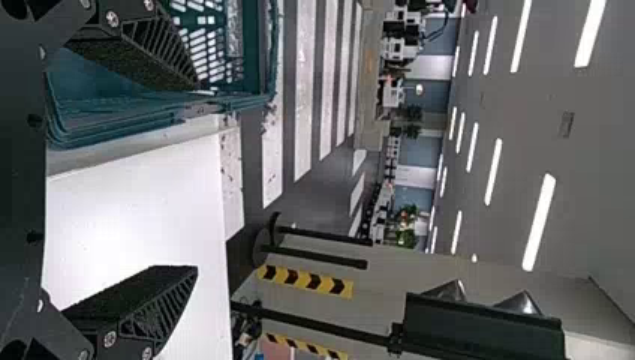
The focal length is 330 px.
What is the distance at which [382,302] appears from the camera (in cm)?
242.0

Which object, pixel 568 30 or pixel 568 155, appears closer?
pixel 568 155

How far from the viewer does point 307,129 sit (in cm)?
356.1

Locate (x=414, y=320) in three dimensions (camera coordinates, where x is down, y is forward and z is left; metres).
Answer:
(0.721, 1.645, -0.490)

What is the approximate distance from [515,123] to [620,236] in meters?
3.051

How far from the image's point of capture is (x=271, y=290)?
105.76 inches

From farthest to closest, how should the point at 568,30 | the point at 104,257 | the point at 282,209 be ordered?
the point at 568,30, the point at 282,209, the point at 104,257

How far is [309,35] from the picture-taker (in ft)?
10.604

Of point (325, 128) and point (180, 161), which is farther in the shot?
point (325, 128)

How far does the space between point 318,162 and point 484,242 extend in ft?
12.549

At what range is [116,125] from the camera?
203 mm

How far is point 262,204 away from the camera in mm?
2660

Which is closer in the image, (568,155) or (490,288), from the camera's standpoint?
(490,288)

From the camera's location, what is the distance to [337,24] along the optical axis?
4230mm

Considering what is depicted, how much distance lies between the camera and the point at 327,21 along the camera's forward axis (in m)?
3.776

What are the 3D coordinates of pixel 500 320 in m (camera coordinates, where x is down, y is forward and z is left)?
(0.682, 1.549, -0.881)

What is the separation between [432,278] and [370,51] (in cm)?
520.9

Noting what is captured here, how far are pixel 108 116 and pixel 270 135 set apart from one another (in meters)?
2.432

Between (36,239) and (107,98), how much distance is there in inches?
11.46

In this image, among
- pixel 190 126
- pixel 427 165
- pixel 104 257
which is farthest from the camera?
pixel 427 165

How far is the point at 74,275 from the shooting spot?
35.6 centimetres

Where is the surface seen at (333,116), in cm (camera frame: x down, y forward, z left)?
(-87.8, 459.3, -21.9)

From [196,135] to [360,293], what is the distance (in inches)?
88.93
